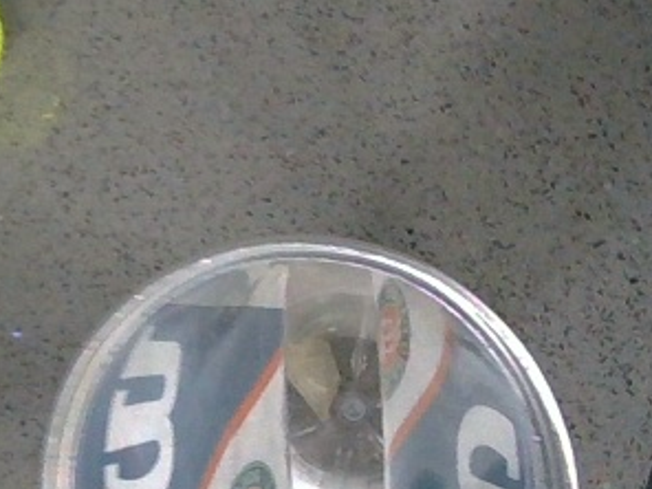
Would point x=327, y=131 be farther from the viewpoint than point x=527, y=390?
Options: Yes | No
Yes
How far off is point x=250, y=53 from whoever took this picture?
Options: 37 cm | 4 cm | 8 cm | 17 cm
37 cm
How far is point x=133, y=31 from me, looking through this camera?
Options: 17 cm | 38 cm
38 cm
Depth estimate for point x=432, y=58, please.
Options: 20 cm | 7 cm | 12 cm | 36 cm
36 cm
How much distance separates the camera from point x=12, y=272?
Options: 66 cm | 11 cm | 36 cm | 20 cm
36 cm
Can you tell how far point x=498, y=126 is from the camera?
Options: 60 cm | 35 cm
35 cm
